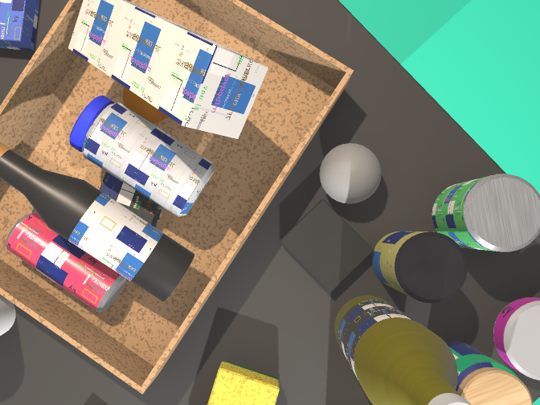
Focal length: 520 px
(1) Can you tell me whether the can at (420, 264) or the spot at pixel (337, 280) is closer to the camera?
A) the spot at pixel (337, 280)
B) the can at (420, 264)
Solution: B
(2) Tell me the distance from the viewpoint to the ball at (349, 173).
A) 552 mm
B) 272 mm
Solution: A
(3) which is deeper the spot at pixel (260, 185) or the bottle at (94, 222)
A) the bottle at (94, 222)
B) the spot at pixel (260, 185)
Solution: B
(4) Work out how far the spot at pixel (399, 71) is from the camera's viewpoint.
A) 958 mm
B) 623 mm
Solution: B
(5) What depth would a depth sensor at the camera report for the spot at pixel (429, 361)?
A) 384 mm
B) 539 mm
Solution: A
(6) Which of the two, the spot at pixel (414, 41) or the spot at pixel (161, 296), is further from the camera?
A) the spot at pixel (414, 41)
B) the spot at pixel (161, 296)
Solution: A
